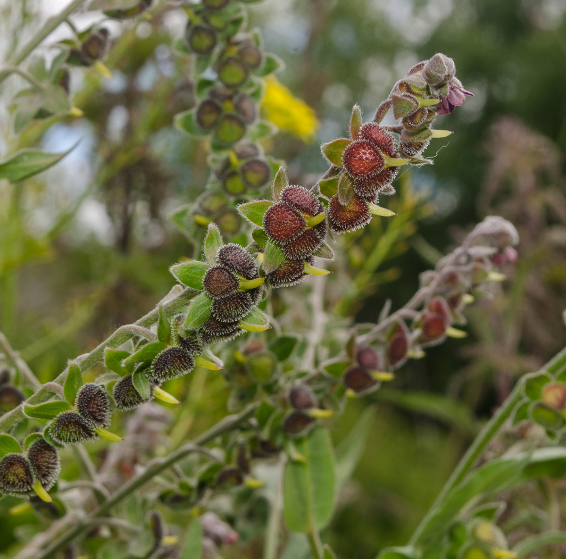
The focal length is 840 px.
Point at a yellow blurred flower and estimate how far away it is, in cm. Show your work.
Location: (288, 111)
Opposite edges: (265, 87), (314, 136)
Span in the image = √((314 − 265)² + (136 − 87)²) = 69 px
Real span ≈ 2.0 cm
Depth = focal length × real span / span in the image = 840 × 2.0 / 69 = 24.3 cm
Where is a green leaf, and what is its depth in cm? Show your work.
Location: (309, 484)
Opposite edges: (303, 532), (319, 427)
Span in the image = √((319 − 303)² + (532 − 427)²) = 106 px
Real span ≈ 1.7 cm
Depth = focal length × real span / span in the image = 840 × 1.7 / 106 = 13.5 cm
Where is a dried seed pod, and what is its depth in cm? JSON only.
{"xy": [44, 462], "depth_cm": 10.1}
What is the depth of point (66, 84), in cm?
13.2
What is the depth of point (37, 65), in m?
0.137
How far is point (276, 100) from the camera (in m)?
0.237
